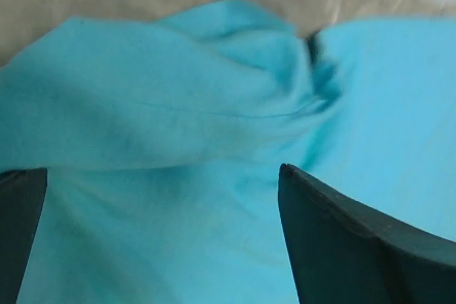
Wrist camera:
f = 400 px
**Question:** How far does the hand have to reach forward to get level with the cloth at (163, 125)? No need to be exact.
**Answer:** Approximately 2 inches.

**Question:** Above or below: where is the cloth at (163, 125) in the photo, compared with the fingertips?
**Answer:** Above.

